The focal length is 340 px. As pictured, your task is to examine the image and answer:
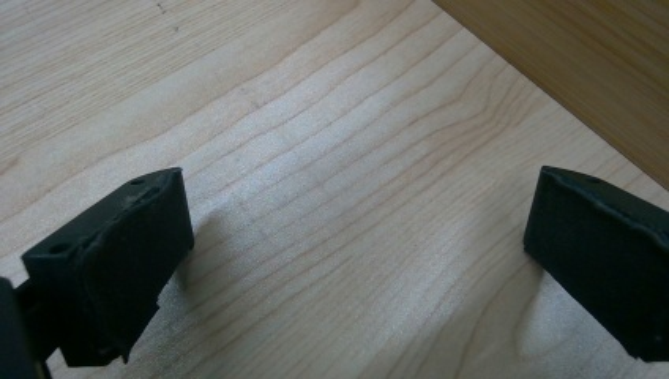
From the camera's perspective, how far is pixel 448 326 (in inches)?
3.42

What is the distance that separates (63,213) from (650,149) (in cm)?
16.9

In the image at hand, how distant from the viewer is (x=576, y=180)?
7.3 centimetres

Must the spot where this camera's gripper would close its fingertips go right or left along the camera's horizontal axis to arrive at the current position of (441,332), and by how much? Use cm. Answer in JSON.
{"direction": "right", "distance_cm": 1.7}

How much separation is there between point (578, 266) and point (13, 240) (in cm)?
14.2

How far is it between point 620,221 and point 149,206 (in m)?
0.09

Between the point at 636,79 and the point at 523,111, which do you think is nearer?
the point at 636,79

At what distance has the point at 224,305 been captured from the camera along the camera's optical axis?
8.8 cm

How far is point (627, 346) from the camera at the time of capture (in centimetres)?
6.2

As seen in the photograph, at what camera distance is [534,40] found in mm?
107

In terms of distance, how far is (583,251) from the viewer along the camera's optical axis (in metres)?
0.07

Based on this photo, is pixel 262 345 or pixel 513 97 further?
pixel 513 97

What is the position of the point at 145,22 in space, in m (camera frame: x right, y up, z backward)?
(-0.070, 0.061, -0.125)

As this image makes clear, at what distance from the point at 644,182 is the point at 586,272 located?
56mm

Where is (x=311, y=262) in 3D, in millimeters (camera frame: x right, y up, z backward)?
(-6, -20, -93)

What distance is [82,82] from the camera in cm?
11.4

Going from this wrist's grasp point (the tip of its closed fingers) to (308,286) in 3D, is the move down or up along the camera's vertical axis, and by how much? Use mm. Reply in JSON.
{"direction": "down", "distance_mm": 24}

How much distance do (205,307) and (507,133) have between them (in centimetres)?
10.2

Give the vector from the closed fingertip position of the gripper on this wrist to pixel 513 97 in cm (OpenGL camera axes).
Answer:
(5.0, 3.3, -0.2)

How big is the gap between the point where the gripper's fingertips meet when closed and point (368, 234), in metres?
0.02

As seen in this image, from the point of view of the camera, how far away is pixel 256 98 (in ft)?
0.37

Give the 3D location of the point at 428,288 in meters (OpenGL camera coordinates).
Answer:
(0.025, -0.026, -0.090)

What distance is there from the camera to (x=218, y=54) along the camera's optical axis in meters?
0.12
